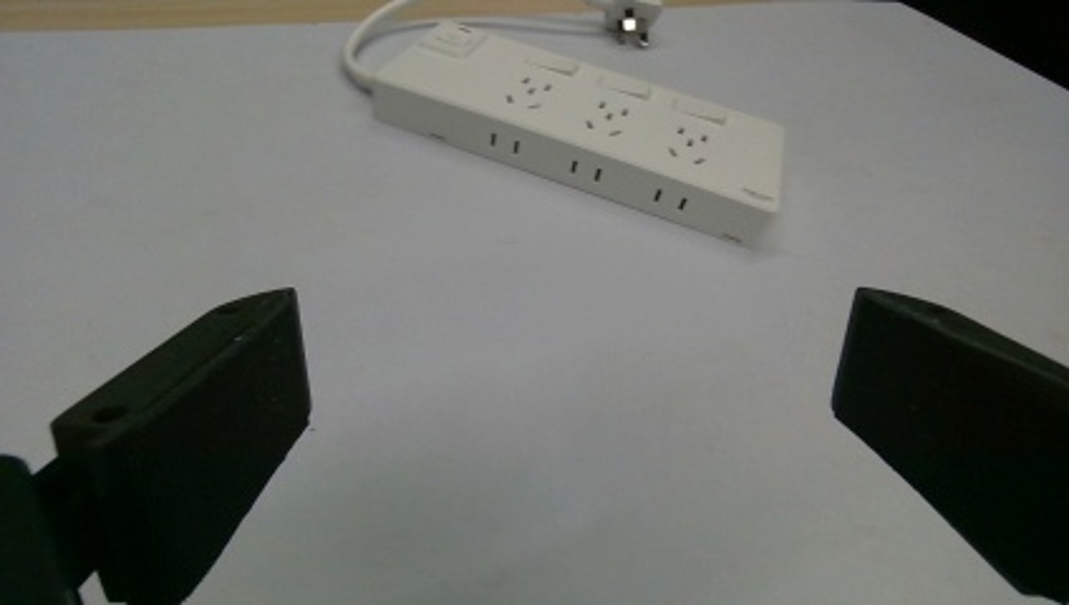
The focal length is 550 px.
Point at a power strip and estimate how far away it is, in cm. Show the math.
Location: (581, 129)
Opposite edges: (384, 63), (780, 191)
Apparent span = √((780 - 384)² + (191 - 63)²) = 416 px
Actual span ≈ 21.2 cm
Depth = focal length · actual span / apparent span = 550 · 21.2 / 416 = 28.0 cm
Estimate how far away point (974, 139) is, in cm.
38.7
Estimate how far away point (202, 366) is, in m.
0.067
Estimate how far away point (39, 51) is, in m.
0.291
